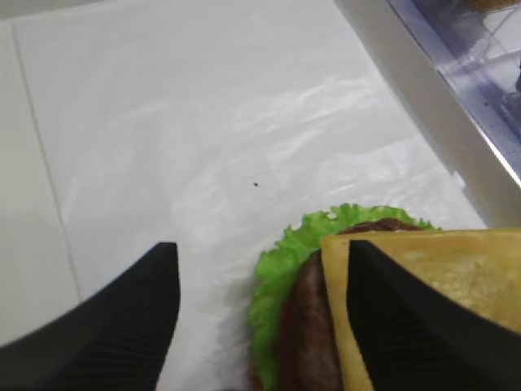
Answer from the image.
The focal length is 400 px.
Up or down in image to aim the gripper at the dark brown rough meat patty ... Down
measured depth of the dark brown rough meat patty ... 0.139 m
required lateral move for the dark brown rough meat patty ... Right
